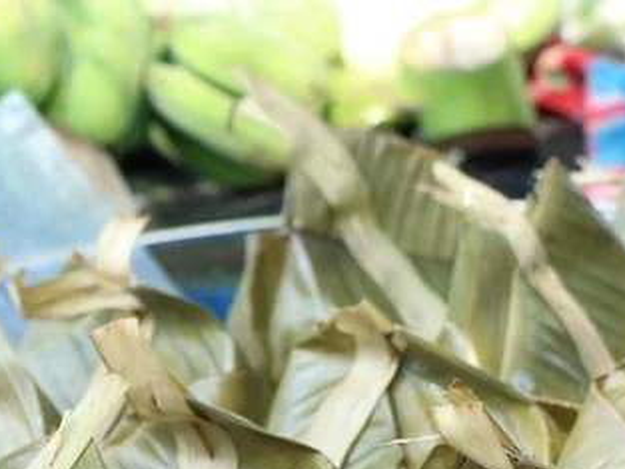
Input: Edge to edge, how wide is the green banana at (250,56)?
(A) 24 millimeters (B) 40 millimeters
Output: B
